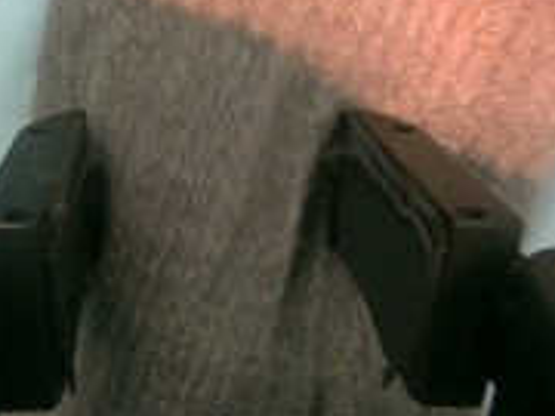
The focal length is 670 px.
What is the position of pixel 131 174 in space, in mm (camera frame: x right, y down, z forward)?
(-23, -5, 100)

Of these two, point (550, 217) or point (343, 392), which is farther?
point (550, 217)

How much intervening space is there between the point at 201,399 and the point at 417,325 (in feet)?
0.11

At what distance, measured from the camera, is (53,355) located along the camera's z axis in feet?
0.25

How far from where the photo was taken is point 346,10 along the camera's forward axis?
0.11 meters

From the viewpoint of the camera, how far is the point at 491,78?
0.11 metres

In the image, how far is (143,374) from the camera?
0.10 metres

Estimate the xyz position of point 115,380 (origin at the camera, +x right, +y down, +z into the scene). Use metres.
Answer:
(-0.025, 0.026, 0.100)

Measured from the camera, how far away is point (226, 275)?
99 mm

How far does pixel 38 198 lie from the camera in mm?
78

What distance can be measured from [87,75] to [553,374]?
76mm

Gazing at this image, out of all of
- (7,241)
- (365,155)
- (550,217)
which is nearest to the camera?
(7,241)

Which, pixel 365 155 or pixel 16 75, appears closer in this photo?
pixel 365 155

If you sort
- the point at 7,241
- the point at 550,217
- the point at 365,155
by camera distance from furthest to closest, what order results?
the point at 550,217, the point at 365,155, the point at 7,241

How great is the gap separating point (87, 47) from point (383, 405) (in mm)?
73

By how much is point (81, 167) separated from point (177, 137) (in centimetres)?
1.5

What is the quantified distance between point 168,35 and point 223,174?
23mm

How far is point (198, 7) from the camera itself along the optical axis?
101 millimetres

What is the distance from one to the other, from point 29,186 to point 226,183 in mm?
30

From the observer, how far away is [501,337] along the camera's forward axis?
0.266 ft

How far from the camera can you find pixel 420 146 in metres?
0.10

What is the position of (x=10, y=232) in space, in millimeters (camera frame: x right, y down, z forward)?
(-30, 3, 72)
